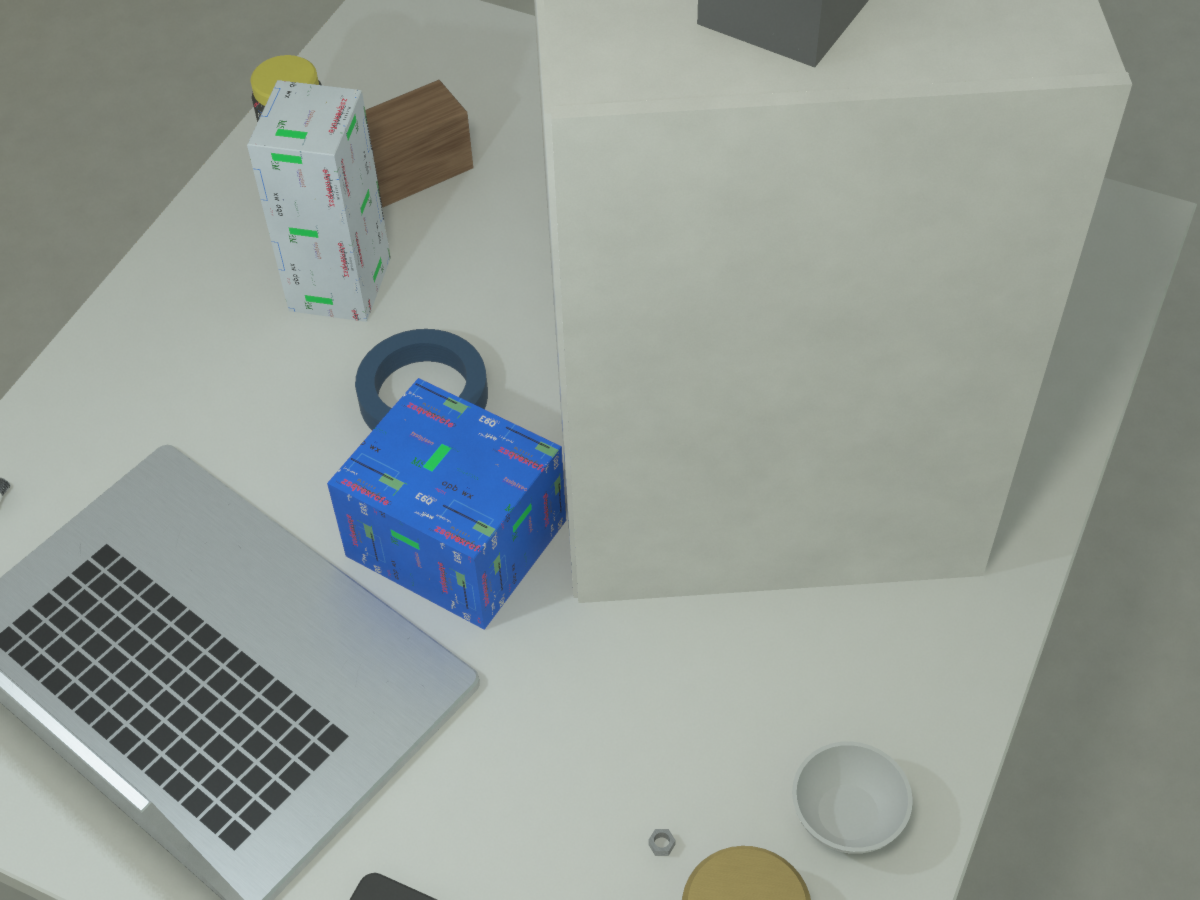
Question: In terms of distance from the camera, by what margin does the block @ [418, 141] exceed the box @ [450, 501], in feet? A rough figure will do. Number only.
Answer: 1

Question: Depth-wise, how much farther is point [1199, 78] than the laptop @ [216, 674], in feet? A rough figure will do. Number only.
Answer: 5

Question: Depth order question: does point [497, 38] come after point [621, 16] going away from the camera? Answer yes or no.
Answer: yes

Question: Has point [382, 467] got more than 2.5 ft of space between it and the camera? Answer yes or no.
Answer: yes

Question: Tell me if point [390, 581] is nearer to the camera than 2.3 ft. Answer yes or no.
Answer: no

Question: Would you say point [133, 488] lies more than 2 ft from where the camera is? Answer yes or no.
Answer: yes

